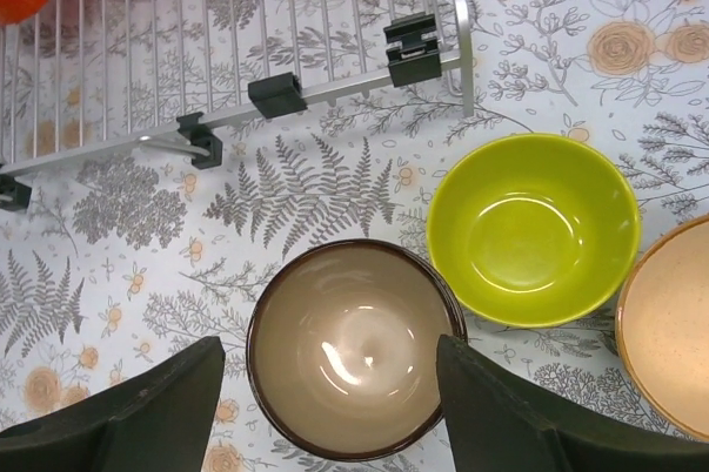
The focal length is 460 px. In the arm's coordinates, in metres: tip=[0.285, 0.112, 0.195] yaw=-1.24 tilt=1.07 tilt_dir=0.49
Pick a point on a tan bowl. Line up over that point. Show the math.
Tan bowl: pixel (349, 322)
Where the gripper would land: (400, 356)
Gap right in the image ≈ -0.032 m
Gap up in the image ≈ 0.021 m
Image right, in the arm's axes = (cos(yaw), sin(yaw)) = (cos(-1.24), sin(-1.24)) = (0.325, -0.946)
Image up, in the arm's axes = (-sin(yaw), cos(yaw)) = (0.946, 0.325)
Move = gap right × image right + gap up × image up = -0.032 × (0.325, -0.946) + 0.021 × (0.946, 0.325) = (0.009, 0.037) m
Target = tip + move = (0.285, 0.112) + (0.009, 0.037) = (0.294, 0.149) m
Length of the move = √(0.009² + 0.037²) = 0.038 m
Lined up before moving (within 0.02 m)? 0.038 ≥ 0.02, so no
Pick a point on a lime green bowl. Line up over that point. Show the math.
Lime green bowl: pixel (535, 223)
Where the gripper would land: (400, 356)
Gap right in the image ≈ 0.087 m
Gap up in the image ≈ 0.084 m
Image right, in the arm's axes = (cos(yaw), sin(yaw)) = (cos(-1.24), sin(-1.24)) = (0.325, -0.946)
Image up, in the arm's axes = (-sin(yaw), cos(yaw)) = (0.946, 0.325)
Move = gap right × image right + gap up × image up = 0.087 × (0.325, -0.946) + 0.084 × (0.946, 0.325) = (0.108, -0.055) m
Target = tip + move = (0.285, 0.112) + (0.108, -0.055) = (0.393, 0.057) m
Length of the move = √(0.108² + (-0.055)²) = 0.121 m
Lined up before moving (within 0.02 m)? 0.121 ≥ 0.02, so no
